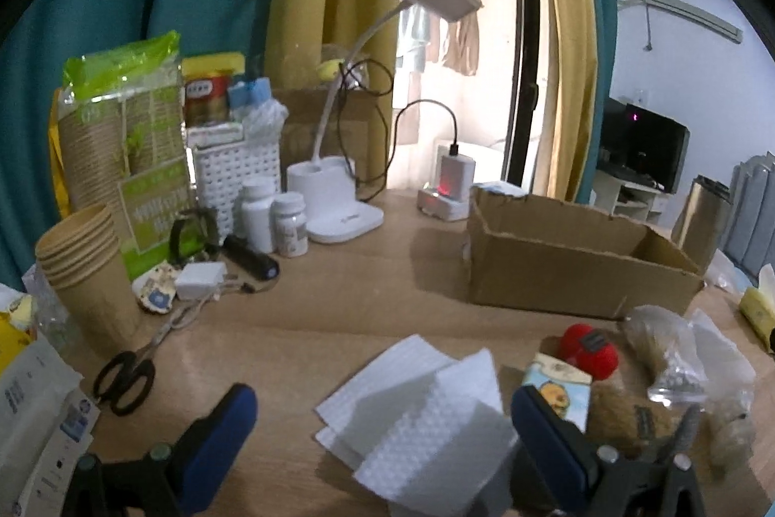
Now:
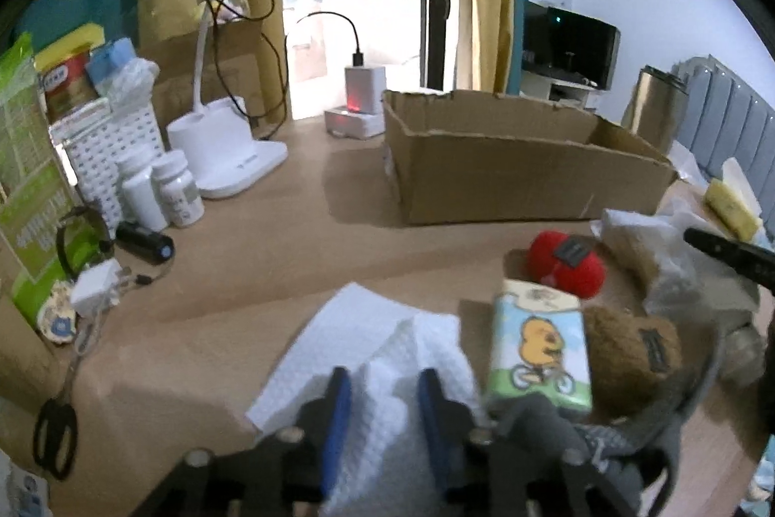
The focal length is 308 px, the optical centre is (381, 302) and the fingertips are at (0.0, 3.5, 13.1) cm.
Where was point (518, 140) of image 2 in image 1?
[568, 248]
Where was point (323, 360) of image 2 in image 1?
[386, 382]
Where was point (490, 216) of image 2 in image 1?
[538, 306]
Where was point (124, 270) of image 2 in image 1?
[229, 275]
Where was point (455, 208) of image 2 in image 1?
[512, 296]
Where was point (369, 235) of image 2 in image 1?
[440, 303]
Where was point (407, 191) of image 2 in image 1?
[477, 276]
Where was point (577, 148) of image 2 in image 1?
[613, 258]
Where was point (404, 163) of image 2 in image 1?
[478, 254]
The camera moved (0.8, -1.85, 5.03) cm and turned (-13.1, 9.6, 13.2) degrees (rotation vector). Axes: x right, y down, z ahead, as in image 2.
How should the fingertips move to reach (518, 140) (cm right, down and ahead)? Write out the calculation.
In image 1: (568, 248)
Lens distortion: too large to triangulate
Estimated depth ≈ 14.5 cm
Right of the camera ≈ 7.8 cm
Down from the camera ≈ -9.2 cm
From the fingertips = (right, down, depth) − fingertips = (7.8, -9.2, 14.5) − (0.0, 3.5, 13.1) = (7.8, -12.7, 1.4) cm
Between the fingers? no
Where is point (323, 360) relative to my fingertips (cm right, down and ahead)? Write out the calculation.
In image 1: (386, 382)
Lens distortion: small
Without the rotation = (386, 382) rotated by (13.1, -9.6, -13.2) degrees = (345, 313)
Parallax in y = 313 − 360 = -47 px
Pixels from centre = 313 − 302 = 11 px
Depth = (focal length × move down − pixels from centre × move ahead) ÷ parallax = (308 × (-1.85) − 11 × 5.03) ÷ (-47) = (-569.8 − 55.33) ÷ (-47) = -625.13 ÷ (-47) = 13.3 cm
Right of the camera = (x − centre x) × depth ÷ focal length = (323 − 381) × 13.3 ÷ 308 = -2.5 cm
Down from the camera = (y − centre y) × depth ÷ focal length = (360 − 302) × 13.3 ÷ 308 = 2.5 cm
From the fingertips = (right, down, depth) − fingertips = (-2.5, 2.5, 13.3) − (0.0, 3.5, 13.1) = (-2.5, -1.0, 0.2) cm
Between the fingers? maybe
